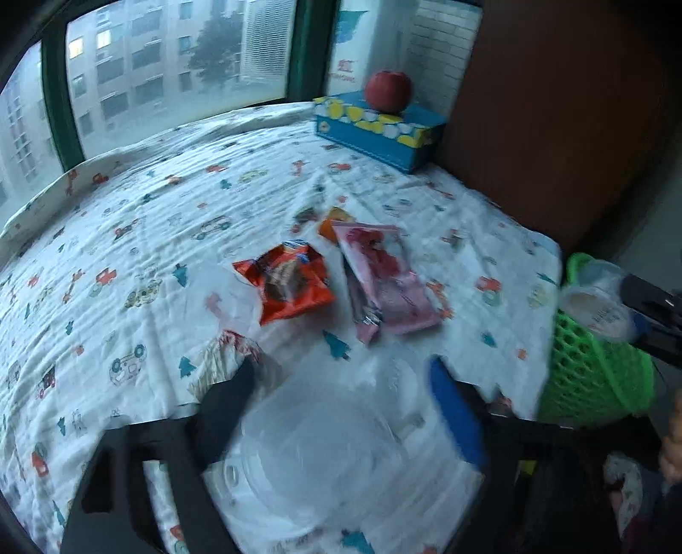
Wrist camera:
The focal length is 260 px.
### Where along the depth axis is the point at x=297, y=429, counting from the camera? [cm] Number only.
16.9

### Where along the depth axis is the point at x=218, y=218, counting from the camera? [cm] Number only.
28.8

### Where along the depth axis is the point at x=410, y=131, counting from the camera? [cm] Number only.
33.7

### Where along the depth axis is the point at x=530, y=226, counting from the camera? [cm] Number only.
35.8

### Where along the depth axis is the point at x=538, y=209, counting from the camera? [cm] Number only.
32.9

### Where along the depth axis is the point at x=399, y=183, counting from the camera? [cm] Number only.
37.6

